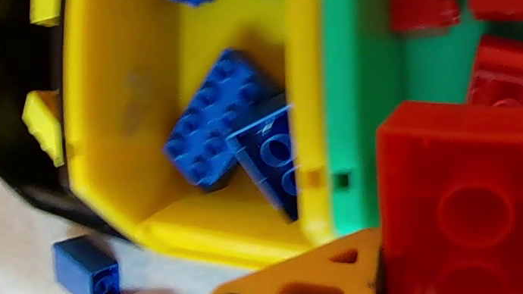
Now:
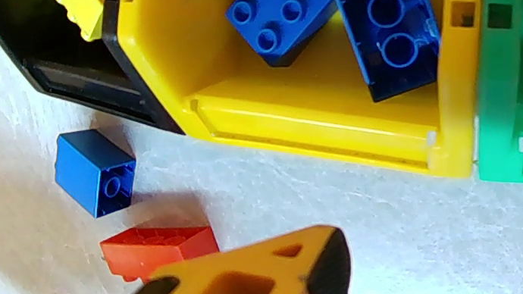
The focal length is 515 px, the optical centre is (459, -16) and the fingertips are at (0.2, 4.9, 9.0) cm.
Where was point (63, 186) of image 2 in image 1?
[64, 285]
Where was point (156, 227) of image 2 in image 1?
out of view
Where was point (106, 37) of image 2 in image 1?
[65, 183]
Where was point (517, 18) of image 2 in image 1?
[356, 178]
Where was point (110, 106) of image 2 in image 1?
[87, 224]
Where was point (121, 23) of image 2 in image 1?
[72, 176]
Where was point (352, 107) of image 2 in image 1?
[267, 231]
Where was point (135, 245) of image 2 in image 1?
out of view
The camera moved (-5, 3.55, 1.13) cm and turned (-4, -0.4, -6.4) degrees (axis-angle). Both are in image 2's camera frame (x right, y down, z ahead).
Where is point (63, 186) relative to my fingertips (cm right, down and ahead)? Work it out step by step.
Match in image 1: (64, 285)
Lens distortion: too large to triangulate
Estimated depth ≈ 18.8 cm
Right of the camera ≈ -21.3 cm
Down from the camera ≈ 10.8 cm
Offset = (right, down, depth) − fingertips = (-21.3, 10.8, 18.8) − (0.2, 4.9, 9.0) = (-21.5, 5.9, 9.8) cm
Is that point where the fingertips would close? no
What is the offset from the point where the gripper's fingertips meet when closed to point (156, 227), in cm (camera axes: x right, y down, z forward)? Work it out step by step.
Match in image 1: out of view, so can't triangulate
Estimated depth ≈ 21.2 cm
Right of the camera ≈ -16.4 cm
Down from the camera ≈ 13.1 cm
Offset = (right, down, depth) − fingertips = (-16.4, 13.1, 21.2) − (0.2, 4.9, 9.0) = (-16.6, 8.2, 12.2) cm
Is that point where the fingertips would close? no
